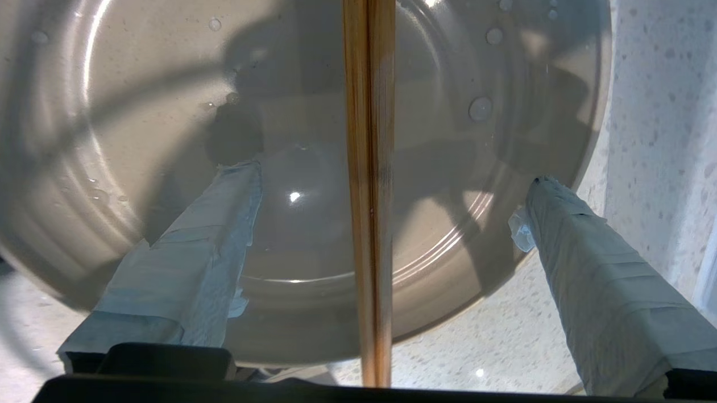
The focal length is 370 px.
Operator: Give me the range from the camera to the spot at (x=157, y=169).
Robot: Roughly 13.9 centimeters.
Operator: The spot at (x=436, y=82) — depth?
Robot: Roughly 14.1 centimeters.
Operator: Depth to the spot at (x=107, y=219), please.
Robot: About 14.0 centimeters from the camera.
